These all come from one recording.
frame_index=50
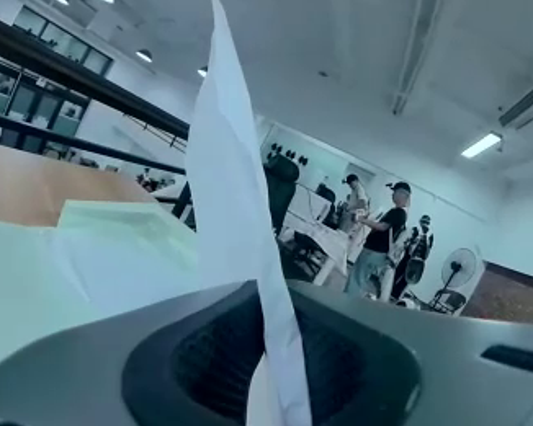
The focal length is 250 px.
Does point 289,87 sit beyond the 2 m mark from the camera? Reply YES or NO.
YES
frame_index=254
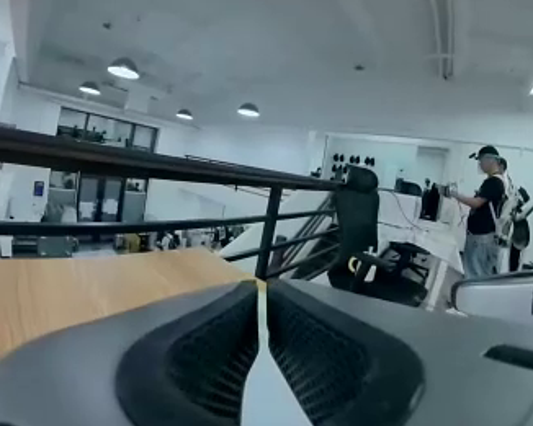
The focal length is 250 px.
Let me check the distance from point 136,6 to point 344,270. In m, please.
4.65
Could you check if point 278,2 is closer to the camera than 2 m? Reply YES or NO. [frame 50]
NO
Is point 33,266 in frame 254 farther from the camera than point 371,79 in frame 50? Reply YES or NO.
NO
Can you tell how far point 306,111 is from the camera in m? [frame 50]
5.56
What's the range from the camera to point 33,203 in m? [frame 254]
4.85
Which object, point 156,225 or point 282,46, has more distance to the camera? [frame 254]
point 282,46
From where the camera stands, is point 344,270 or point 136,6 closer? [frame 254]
point 344,270
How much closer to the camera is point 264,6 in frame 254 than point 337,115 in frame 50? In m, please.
2.43
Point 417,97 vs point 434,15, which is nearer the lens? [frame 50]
point 434,15
